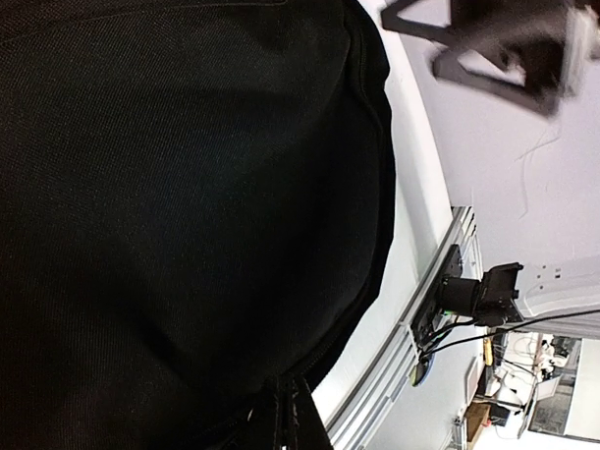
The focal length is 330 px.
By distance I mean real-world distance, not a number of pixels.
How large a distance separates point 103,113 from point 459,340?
68.2cm

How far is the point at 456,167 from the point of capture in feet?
1.83

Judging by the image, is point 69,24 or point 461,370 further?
point 461,370

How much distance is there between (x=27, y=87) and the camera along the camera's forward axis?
9.6 cm

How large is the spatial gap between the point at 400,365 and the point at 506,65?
40.7 cm

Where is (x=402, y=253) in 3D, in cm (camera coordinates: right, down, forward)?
(14.2, 4.1, 45.1)

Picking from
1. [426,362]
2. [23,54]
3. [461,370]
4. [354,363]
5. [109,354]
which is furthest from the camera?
[461,370]

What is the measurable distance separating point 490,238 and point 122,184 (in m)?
0.66

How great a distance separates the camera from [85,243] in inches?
4.89

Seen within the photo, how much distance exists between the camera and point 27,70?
3.73 inches

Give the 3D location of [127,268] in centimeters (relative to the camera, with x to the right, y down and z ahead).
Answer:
(-7.9, 2.0, 13.8)

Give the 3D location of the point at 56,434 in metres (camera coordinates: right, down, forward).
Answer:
(-0.110, 0.098, 0.104)

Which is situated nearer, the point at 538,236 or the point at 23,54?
the point at 23,54

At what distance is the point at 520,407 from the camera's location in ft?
6.57

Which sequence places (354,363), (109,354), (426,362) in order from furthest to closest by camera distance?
(426,362), (354,363), (109,354)

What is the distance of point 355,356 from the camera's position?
0.39 metres

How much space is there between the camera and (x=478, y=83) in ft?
0.48

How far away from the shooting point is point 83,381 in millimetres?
122

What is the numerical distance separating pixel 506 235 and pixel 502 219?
0.126 feet

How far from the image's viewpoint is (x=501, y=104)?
1.456 feet

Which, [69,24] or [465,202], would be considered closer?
[69,24]

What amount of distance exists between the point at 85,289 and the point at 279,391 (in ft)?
0.33

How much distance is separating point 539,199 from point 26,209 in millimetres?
668
